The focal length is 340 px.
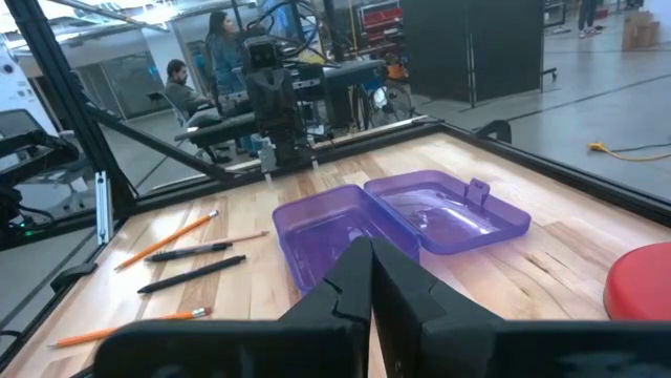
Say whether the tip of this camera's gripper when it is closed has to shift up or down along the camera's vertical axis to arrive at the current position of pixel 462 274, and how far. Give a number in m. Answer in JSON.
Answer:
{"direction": "down", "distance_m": 0.069}

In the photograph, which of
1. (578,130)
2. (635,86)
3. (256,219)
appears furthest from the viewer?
(635,86)

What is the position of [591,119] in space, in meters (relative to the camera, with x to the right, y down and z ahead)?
(2.217, -0.622, 2.924)

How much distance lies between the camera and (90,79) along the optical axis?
155.16 inches

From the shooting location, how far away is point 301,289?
37.1 centimetres

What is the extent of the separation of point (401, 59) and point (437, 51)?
858 mm

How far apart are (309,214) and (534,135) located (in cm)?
295.6

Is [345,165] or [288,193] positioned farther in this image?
[345,165]

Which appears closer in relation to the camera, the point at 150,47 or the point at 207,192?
the point at 207,192

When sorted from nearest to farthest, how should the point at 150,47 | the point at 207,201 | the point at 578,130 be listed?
the point at 207,201
the point at 578,130
the point at 150,47

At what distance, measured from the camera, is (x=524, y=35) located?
3.68 m

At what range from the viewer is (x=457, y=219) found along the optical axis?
449 millimetres

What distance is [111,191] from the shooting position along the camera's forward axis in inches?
27.47

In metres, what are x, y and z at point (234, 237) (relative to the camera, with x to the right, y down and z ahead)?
(-0.160, 0.073, 0.534)

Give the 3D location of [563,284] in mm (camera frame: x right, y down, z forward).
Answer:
(212, 87, 315)

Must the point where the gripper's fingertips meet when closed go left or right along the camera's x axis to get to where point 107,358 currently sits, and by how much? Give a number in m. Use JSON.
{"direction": "left", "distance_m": 0.035}

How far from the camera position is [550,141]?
2.71 metres

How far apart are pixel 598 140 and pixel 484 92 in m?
1.59

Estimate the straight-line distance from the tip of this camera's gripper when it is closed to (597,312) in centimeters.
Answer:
28.0

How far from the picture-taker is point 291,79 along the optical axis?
57.5cm

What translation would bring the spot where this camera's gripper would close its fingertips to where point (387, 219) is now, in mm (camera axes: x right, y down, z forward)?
(56, 19, 338)

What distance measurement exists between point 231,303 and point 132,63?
4608 millimetres

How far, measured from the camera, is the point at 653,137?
2379mm

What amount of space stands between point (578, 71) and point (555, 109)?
5.318 ft

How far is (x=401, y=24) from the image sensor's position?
4.76 metres

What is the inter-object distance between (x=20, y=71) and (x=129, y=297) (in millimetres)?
4250
